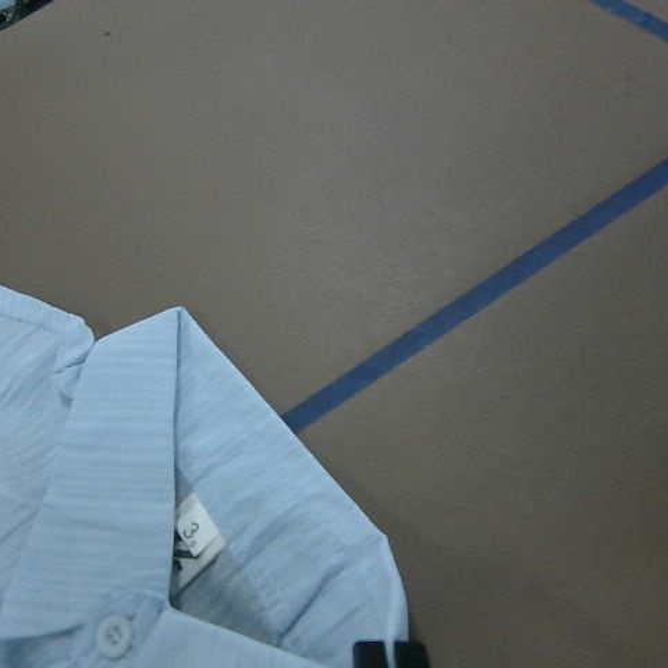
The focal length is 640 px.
[INFO] the collar at (x=99, y=543) tip-to-tip length: 4.6 in
[INFO] the shirt at (x=46, y=448) depth value: 10.2 in
